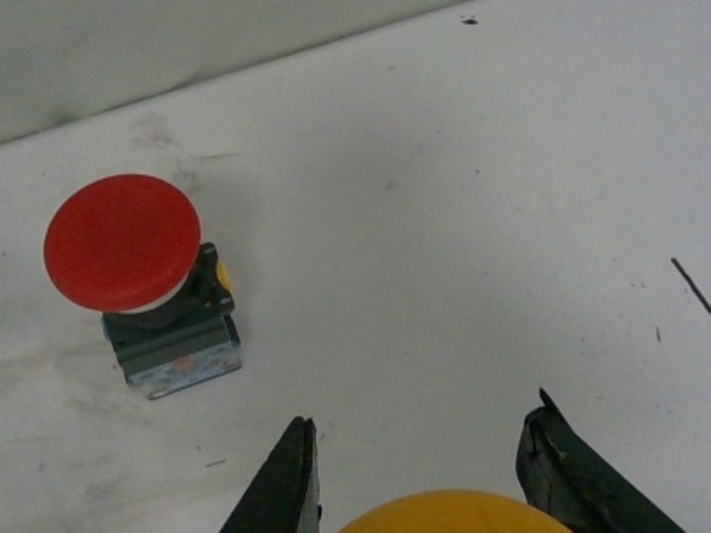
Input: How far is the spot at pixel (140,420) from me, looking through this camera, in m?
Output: about 0.221 m
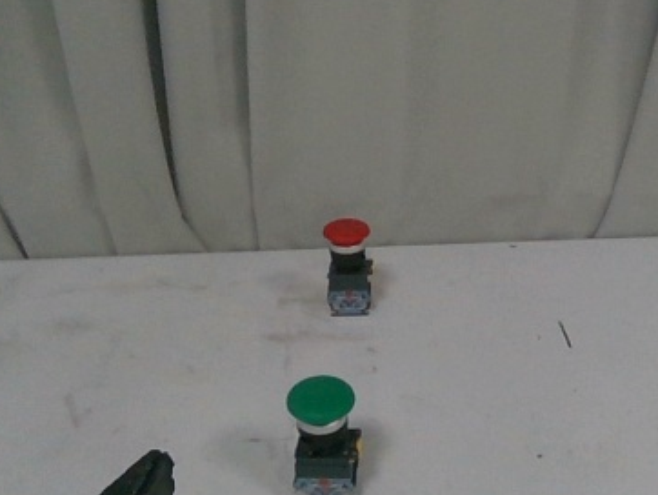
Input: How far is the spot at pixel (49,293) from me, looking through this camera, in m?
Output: about 0.667 m
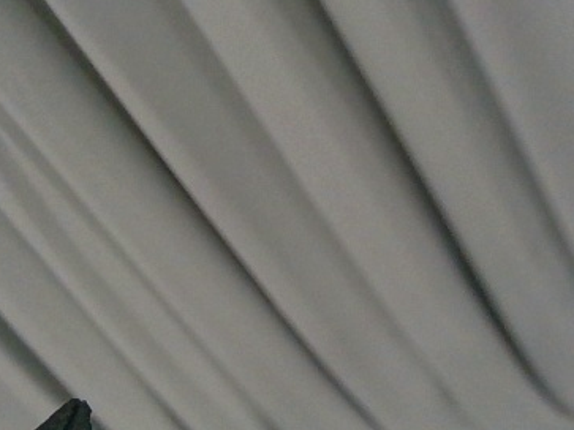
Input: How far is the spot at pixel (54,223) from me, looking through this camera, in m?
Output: about 0.596 m
